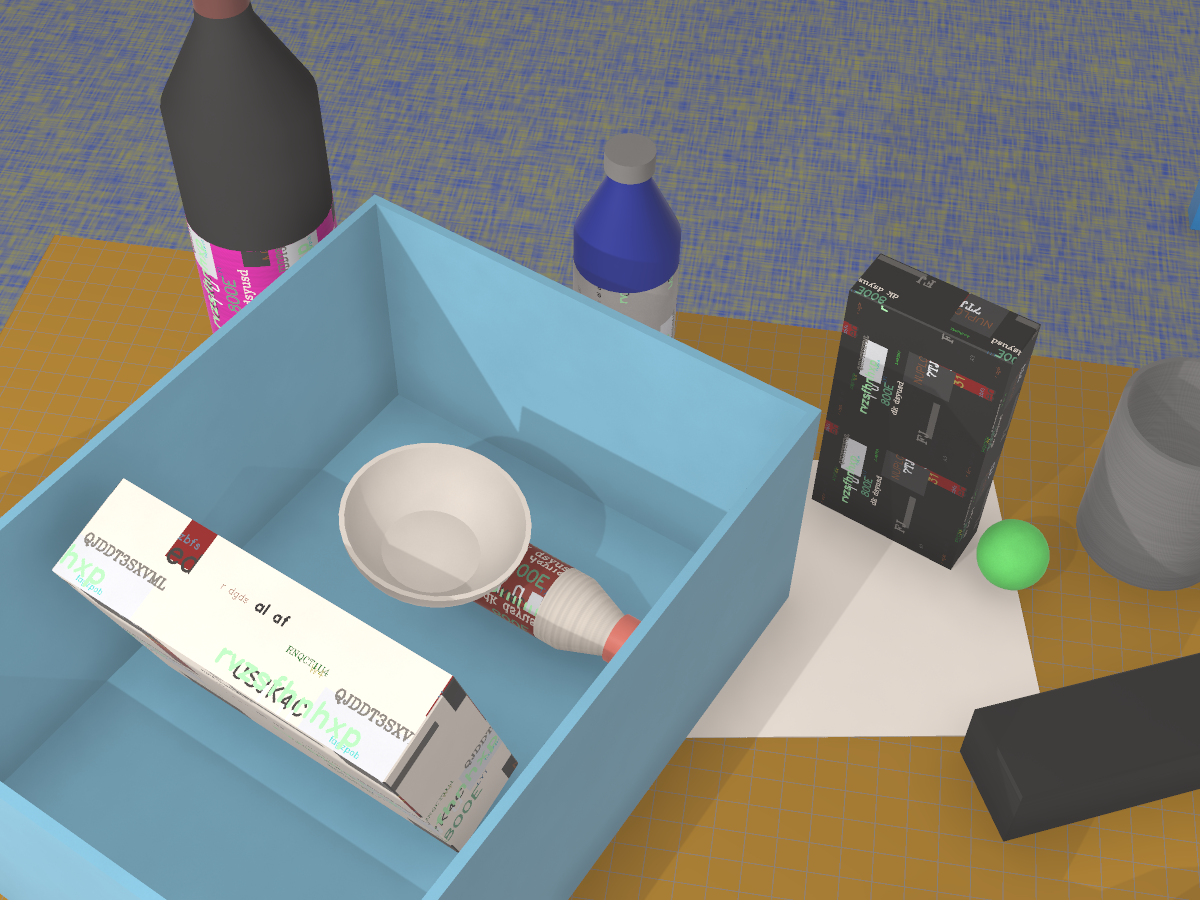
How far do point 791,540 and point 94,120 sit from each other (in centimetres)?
186.4

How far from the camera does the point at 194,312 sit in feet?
3.759

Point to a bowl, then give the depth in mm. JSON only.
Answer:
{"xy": [434, 524], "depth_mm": 958}

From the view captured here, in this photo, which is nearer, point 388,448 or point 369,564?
point 369,564

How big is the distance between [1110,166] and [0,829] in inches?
81.81

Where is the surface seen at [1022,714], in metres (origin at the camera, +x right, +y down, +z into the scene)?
(0.228, 0.143, 0.891)

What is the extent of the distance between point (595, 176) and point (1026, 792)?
5.527ft

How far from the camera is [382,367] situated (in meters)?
1.059

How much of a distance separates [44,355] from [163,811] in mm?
370

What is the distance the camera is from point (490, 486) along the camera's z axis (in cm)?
95.7

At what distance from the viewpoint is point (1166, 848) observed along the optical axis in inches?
35.18

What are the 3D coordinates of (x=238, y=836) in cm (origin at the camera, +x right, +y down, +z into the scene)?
(-19.4, 20.8, 88.6)

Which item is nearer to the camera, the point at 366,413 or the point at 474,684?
the point at 474,684

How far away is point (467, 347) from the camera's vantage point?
101.0 cm

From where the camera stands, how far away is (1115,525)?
3.230 ft

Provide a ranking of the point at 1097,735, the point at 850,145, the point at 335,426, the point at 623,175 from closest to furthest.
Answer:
the point at 1097,735, the point at 623,175, the point at 335,426, the point at 850,145

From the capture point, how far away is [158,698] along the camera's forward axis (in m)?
0.940

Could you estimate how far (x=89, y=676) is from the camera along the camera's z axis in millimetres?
930
